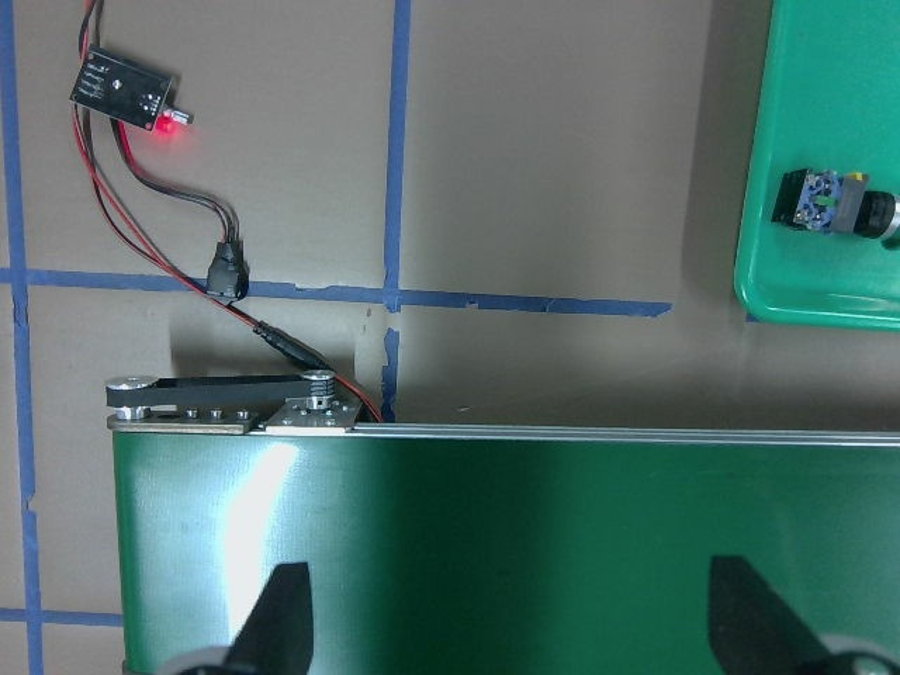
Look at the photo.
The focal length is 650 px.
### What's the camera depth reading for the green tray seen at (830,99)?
416 millimetres

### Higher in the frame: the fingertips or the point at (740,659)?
the fingertips

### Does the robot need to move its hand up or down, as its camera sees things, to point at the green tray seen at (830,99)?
up

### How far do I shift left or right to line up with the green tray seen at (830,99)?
226 millimetres to the right

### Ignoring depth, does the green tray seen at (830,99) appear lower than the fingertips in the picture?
no

